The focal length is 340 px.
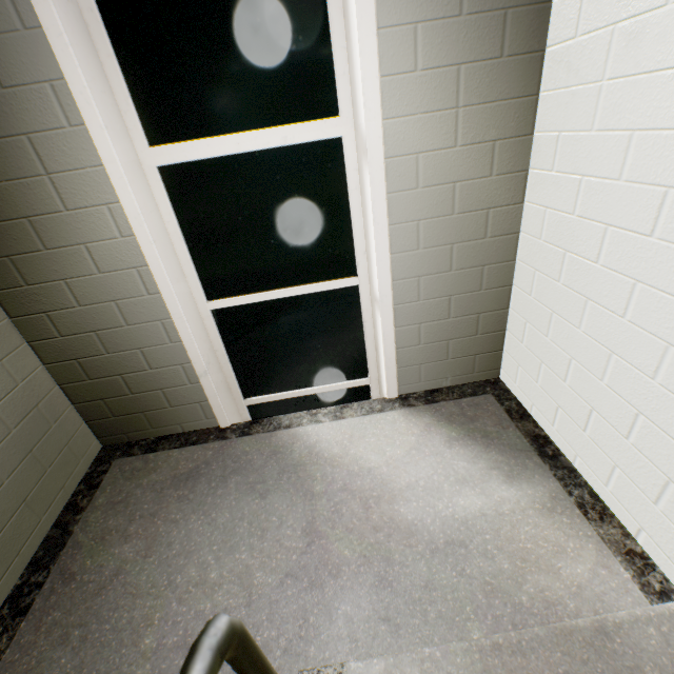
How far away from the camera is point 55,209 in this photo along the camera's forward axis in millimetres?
1683

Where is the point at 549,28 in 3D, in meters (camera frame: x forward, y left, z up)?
(1.51, -0.95, 1.38)

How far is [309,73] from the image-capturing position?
65.2 inches

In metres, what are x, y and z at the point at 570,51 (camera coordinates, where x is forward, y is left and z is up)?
(1.42, -0.98, 1.20)

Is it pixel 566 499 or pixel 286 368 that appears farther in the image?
pixel 286 368

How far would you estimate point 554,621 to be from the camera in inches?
51.8

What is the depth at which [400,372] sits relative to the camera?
2422 millimetres

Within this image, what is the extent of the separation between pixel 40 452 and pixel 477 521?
8.14 ft

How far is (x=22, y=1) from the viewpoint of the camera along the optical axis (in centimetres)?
131

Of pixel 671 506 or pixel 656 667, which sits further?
pixel 671 506

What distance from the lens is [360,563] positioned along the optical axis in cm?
158

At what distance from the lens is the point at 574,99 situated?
1439 millimetres

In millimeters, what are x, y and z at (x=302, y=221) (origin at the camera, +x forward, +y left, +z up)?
(2010, 204, 688)

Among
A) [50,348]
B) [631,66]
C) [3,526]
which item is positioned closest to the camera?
[631,66]

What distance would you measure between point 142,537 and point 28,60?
2299 millimetres

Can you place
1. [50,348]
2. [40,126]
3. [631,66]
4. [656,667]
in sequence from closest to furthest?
[656,667] → [631,66] → [40,126] → [50,348]

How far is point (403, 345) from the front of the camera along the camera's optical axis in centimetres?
231

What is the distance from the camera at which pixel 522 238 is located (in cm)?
196

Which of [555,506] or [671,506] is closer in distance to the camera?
[671,506]

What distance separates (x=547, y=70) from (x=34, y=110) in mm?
2317

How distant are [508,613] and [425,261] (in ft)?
5.59

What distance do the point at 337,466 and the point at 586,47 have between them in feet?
7.53

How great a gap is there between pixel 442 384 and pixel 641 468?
1224mm
